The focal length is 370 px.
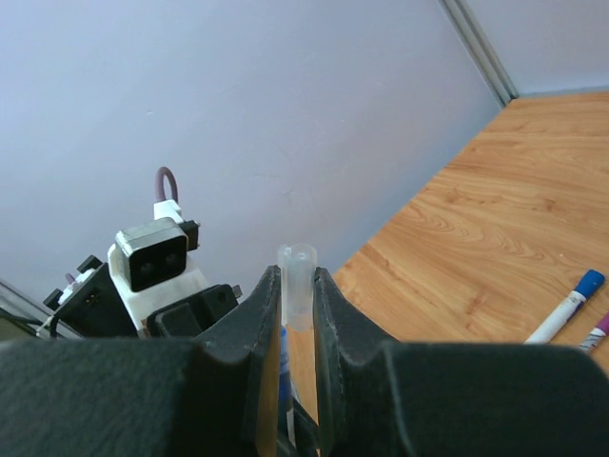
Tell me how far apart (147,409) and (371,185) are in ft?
2.663

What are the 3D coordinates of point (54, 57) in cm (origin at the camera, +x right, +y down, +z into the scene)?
(-41.7, -28.4, 61.8)

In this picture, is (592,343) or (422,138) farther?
(422,138)

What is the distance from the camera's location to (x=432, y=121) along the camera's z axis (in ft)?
2.674

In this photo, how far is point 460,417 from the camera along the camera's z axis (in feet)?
0.099

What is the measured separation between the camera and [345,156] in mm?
788

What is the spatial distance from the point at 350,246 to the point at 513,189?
0.358 meters

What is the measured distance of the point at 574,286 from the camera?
40.7cm

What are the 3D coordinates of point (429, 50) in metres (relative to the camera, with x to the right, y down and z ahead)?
(0.268, -0.367, 0.771)

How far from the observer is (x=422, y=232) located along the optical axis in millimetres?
671

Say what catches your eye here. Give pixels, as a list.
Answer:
- clear pen cap [298, 281]

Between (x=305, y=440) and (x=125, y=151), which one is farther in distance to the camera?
(x=125, y=151)

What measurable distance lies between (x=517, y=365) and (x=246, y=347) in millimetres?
52

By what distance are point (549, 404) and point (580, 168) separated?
2.053ft

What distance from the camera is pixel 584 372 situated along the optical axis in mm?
33

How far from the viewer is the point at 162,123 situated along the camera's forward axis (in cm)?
68.6

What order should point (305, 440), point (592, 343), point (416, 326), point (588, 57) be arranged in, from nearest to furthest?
1. point (305, 440)
2. point (592, 343)
3. point (416, 326)
4. point (588, 57)

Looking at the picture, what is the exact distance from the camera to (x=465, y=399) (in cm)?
3.1
